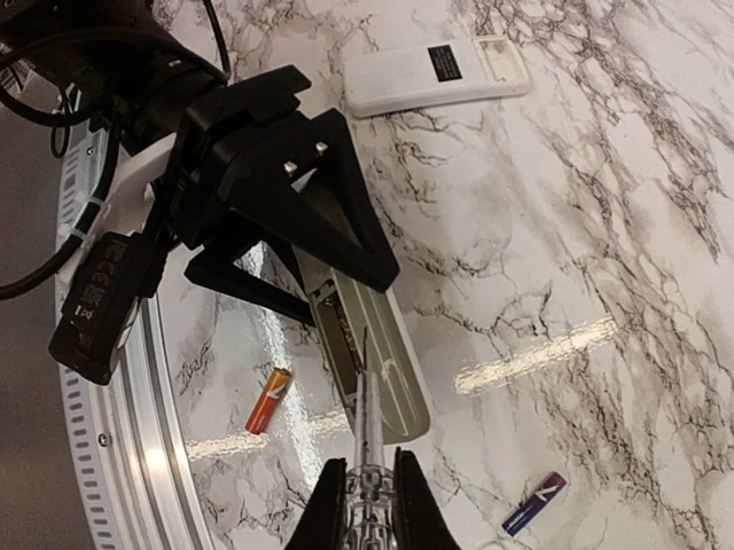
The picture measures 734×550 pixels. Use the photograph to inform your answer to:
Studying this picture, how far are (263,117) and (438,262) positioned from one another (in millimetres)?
136

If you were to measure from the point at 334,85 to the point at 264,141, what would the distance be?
0.585 ft

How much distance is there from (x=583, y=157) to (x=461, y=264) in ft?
0.381

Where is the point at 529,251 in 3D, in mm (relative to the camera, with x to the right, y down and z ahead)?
(103, -12, 222)

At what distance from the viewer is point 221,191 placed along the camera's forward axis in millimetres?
136

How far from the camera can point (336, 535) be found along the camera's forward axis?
61 mm

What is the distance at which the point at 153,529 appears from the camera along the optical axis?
217 mm

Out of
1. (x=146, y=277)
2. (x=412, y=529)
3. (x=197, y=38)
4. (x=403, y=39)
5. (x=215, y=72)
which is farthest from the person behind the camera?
(x=197, y=38)

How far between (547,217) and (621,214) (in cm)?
5.3

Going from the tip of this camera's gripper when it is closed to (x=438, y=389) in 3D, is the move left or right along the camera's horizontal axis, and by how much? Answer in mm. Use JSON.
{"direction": "right", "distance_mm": 43}

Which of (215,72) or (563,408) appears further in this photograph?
(563,408)

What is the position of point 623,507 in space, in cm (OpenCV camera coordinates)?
(15.7, 13.9, 16.9)

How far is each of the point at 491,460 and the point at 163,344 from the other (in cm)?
22.6

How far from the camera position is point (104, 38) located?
0.373 feet

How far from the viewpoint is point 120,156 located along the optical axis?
0.986ft

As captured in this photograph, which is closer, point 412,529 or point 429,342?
point 412,529

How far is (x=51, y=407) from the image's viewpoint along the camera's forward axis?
0.261 metres

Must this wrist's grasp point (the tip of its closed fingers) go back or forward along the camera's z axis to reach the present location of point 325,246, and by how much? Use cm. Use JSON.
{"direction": "forward", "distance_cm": 5.6}

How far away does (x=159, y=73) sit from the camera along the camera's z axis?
14.7cm

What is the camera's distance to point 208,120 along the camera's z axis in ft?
0.406

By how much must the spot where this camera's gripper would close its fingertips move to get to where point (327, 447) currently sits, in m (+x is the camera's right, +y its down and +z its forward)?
(-0.020, 0.051, 0.121)

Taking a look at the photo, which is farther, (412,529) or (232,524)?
(232,524)

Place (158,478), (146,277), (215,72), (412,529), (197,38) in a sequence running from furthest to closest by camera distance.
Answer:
(197,38), (158,478), (215,72), (146,277), (412,529)

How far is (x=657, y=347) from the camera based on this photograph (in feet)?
0.622

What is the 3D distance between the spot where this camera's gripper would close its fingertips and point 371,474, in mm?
7

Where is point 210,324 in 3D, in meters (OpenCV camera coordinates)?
(-0.098, 0.035, 0.250)

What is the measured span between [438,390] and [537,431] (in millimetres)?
62
